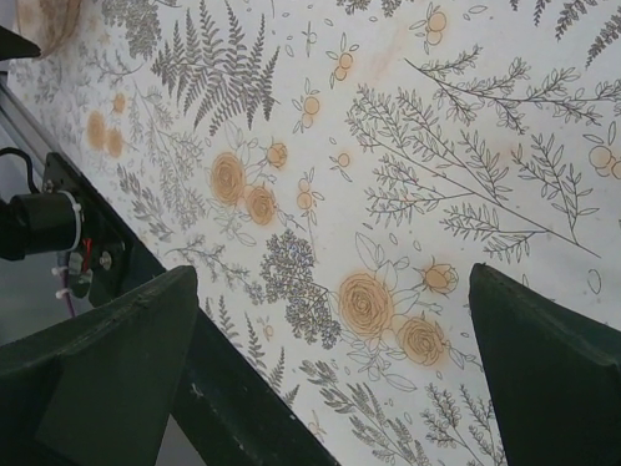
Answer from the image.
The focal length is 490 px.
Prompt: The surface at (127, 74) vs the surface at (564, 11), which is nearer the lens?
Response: The surface at (564, 11)

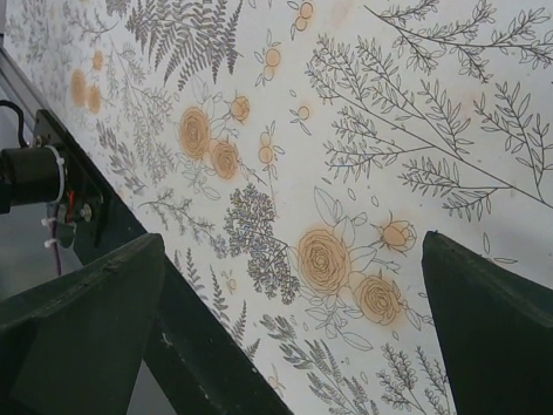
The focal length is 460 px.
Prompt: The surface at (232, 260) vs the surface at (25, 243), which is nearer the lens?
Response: The surface at (232, 260)

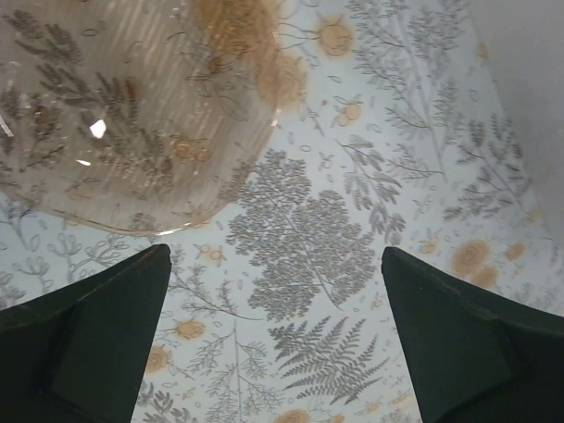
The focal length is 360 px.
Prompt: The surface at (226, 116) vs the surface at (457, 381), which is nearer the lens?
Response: The surface at (457, 381)

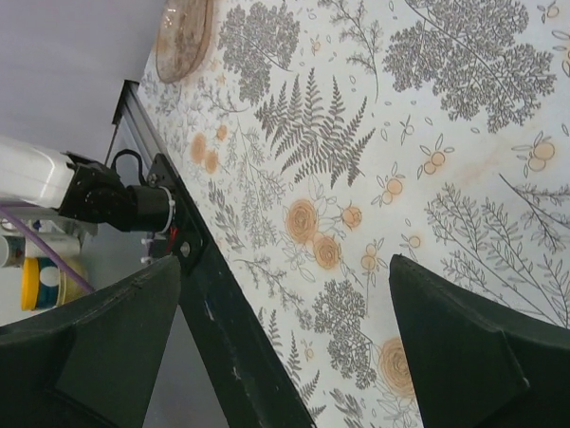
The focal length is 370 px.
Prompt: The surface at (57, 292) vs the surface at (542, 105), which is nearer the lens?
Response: The surface at (542, 105)

